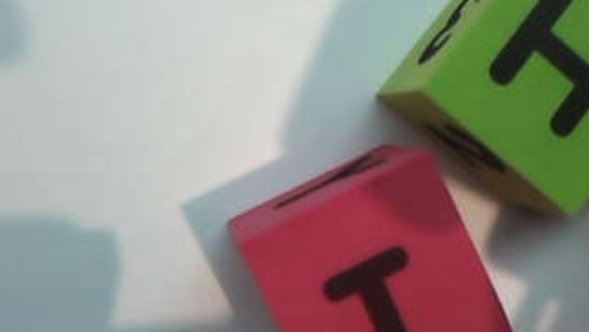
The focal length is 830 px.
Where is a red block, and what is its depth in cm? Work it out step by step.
Position in the image: (361, 258)
Opposite edges: (282, 327), (468, 234)
Apparent size = sqrt((468 - 282)^2 + (327 - 234)^2) = 208 px
Physical size ≈ 4.8 cm
Distance = focal length * physical size / apparent size = 830 * 4.8 / 208 = 19.2 cm
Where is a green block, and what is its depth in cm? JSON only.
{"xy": [540, 70], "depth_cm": 19.8}
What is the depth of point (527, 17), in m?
0.20
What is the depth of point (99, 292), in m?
0.23
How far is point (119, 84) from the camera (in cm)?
22.5
